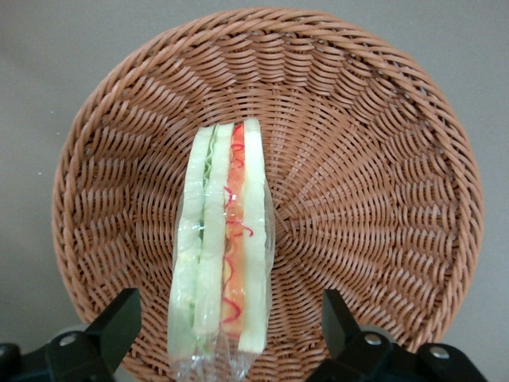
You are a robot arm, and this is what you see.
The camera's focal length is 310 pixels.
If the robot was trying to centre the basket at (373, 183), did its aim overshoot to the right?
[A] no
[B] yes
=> [A] no
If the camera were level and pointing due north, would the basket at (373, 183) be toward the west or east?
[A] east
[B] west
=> [A] east
